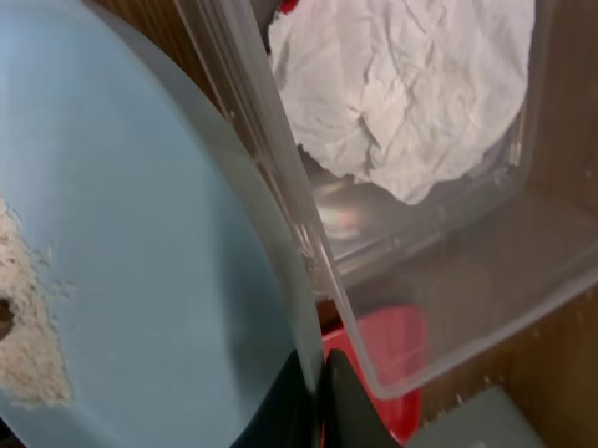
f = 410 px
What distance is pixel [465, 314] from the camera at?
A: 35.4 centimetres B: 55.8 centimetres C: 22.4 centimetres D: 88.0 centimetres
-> C
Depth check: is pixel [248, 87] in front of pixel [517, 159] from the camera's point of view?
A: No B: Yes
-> B
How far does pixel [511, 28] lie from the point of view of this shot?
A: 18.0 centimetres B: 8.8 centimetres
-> A
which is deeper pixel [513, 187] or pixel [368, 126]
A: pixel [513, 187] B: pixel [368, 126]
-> A
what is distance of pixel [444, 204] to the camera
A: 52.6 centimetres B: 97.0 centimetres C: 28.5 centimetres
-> C
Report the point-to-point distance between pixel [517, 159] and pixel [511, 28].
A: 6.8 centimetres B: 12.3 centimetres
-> B
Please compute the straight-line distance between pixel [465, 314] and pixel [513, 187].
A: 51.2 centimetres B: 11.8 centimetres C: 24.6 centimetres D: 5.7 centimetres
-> B
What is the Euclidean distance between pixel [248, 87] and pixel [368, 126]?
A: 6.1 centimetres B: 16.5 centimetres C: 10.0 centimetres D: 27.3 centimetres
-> A
